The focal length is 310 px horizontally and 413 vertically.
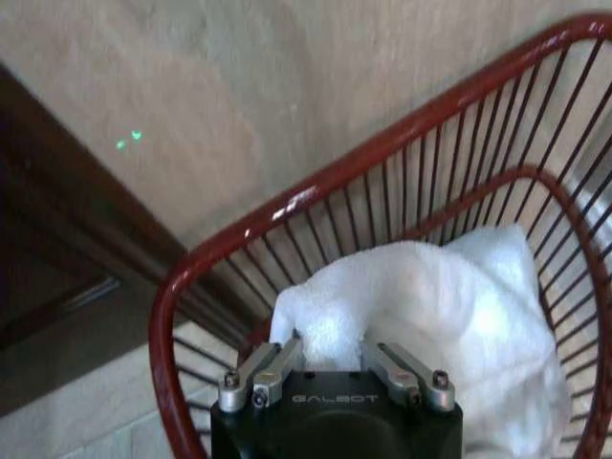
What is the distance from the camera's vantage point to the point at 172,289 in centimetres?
24.5

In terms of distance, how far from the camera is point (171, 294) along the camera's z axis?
0.245 meters

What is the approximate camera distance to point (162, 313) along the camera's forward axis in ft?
0.779
